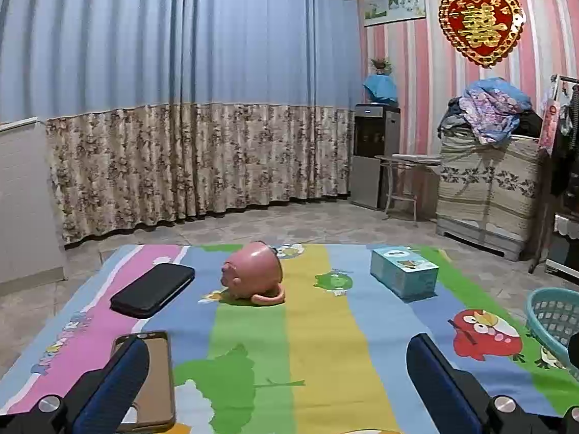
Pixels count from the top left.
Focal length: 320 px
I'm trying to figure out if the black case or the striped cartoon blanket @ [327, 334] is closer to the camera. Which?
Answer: the striped cartoon blanket
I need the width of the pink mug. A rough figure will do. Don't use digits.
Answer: four inches
